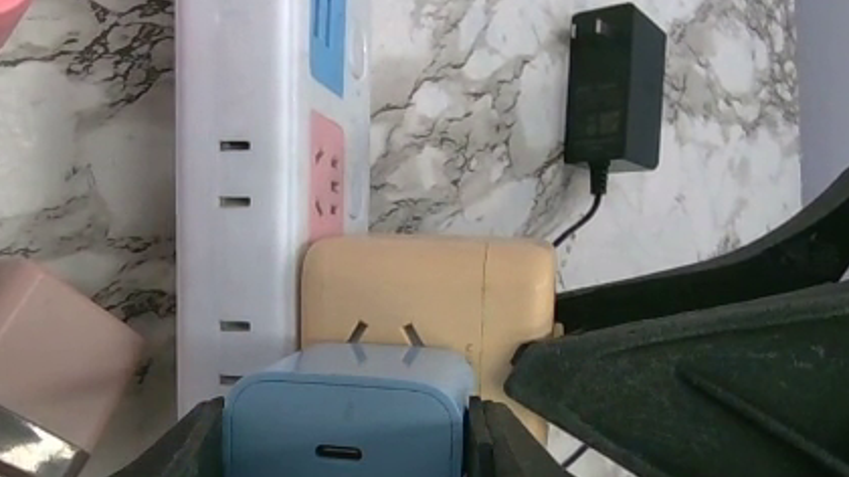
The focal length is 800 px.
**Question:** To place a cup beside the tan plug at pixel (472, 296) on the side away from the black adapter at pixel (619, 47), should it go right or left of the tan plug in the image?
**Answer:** left

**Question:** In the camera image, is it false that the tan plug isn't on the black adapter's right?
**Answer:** no

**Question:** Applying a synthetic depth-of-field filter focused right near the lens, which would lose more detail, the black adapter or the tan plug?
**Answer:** the black adapter

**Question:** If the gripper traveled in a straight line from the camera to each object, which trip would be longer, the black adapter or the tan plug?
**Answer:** the black adapter

